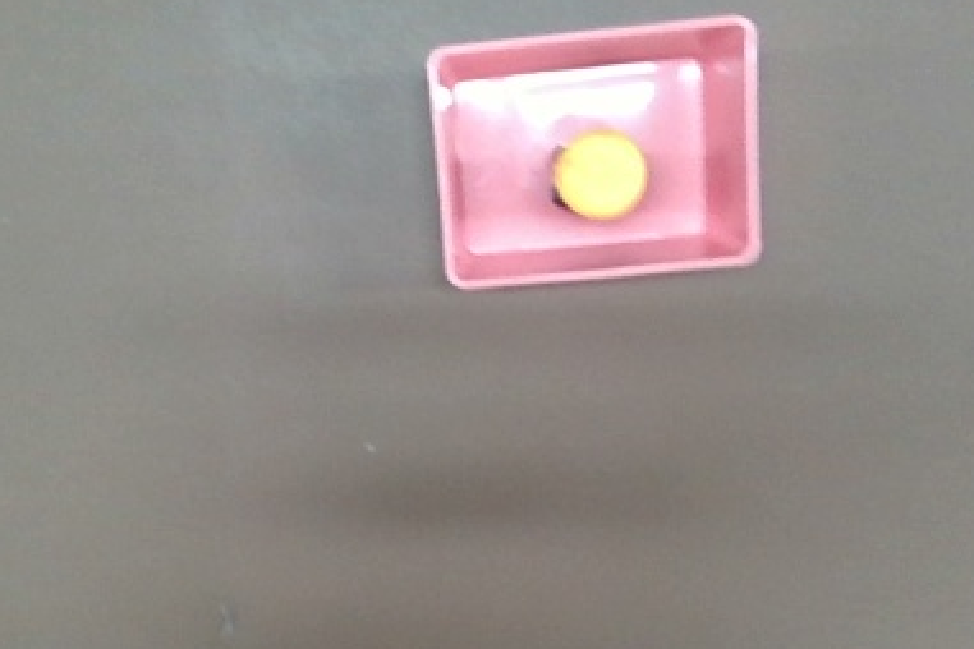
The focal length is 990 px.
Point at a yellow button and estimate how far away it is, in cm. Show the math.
Position in the image: (599, 175)
Endpoints: (553, 175), (645, 175)
Span in pixels = 645 − 553 = 92 px
Real span ≈ 4.1 cm
Distance = focal length × real span ÷ span in pixels = 990 × 4.1 ÷ 92 = 44.1 cm
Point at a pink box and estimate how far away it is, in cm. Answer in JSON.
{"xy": [673, 85], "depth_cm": 50.5}
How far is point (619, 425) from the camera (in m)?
0.552
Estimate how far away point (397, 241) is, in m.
0.536
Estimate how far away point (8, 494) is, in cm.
58.7
